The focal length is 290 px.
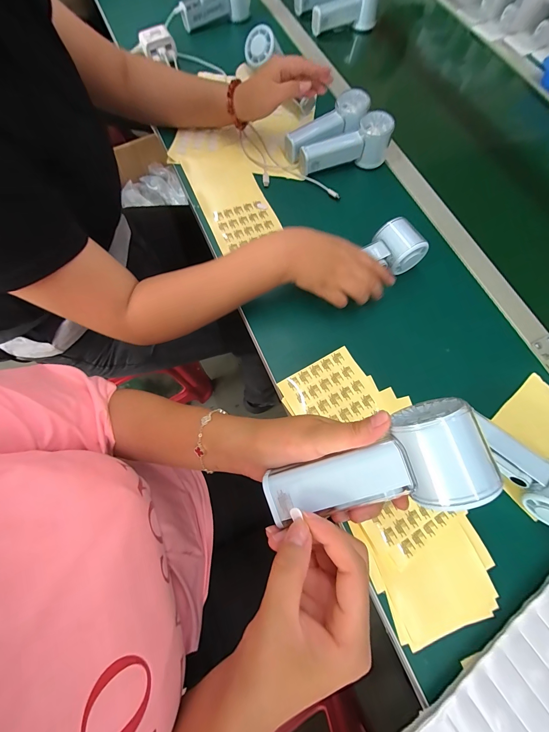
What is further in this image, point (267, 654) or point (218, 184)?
point (218, 184)

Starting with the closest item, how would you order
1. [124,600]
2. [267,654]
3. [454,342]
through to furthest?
[267,654] → [124,600] → [454,342]

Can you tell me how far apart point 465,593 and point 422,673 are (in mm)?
87

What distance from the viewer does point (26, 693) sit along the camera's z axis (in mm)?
160

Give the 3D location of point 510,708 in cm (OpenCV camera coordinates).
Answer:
(21.8, 31.7, 26.6)

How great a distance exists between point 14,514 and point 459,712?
16.18 inches

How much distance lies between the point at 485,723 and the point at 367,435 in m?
0.31

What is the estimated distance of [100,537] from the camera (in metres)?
0.22

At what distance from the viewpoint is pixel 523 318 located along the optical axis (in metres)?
0.43

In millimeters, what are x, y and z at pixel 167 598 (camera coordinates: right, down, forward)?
(-90, 196, 242)

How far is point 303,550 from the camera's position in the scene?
177mm

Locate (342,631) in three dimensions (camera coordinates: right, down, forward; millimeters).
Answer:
(38, 150, 162)

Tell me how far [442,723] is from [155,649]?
269 millimetres

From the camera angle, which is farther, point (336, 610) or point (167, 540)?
point (167, 540)

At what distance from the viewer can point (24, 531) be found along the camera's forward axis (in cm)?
19.1

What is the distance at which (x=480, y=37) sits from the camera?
700 mm

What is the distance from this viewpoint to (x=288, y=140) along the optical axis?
47.9 cm

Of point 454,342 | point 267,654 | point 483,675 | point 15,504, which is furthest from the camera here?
point 454,342

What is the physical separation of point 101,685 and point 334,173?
2.170ft

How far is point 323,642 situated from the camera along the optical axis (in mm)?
162

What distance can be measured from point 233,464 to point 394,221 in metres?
0.38

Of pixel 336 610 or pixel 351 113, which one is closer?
pixel 336 610

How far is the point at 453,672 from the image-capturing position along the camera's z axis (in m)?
0.28
